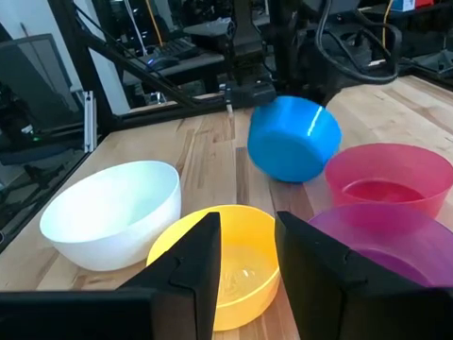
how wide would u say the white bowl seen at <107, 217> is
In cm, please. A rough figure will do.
13 cm
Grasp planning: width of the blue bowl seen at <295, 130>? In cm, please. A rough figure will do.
11 cm
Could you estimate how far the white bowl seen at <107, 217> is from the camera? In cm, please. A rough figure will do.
40 cm
